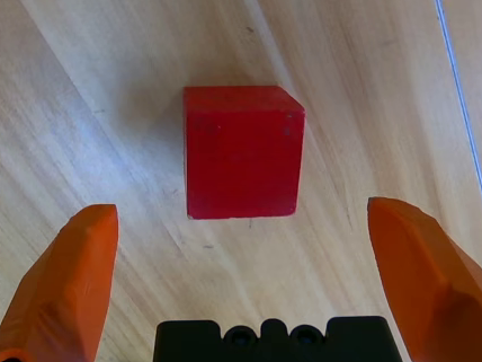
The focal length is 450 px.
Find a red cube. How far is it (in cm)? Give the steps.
Location: (242, 151)
Edge pixels: (186, 152), (302, 152)
Size in pixels = 302 - 186 = 116 px
True size ≈ 4.0 cm
Distance from the camera = focal length × true size / size in pixels = 450 × 4.0 / 116 = 15.5 cm
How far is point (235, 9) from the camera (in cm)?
16.8
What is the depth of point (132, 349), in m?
0.235
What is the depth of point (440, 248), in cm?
10.7
